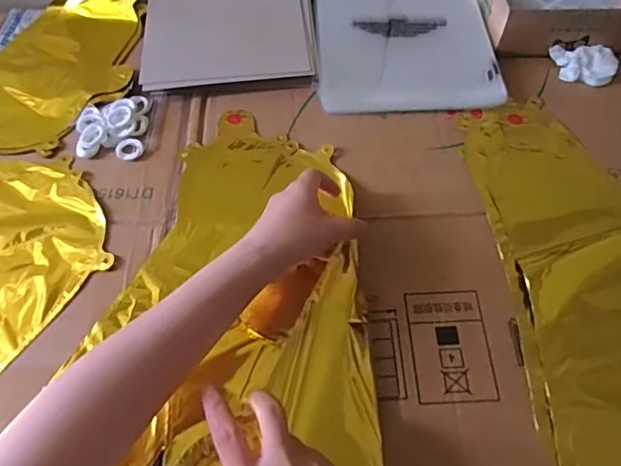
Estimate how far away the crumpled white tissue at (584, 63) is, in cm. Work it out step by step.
Edges: (550, 58), (618, 59)
True span ~ 7.8 cm
Apparent span = sqrt((618 - 550)**2 + (59 - 58)**2) = 68 px
Focal length ~ 520 px
Distance from the camera = focal length * true span / apparent span = 520 * 7.8 / 68 = 59.6 cm
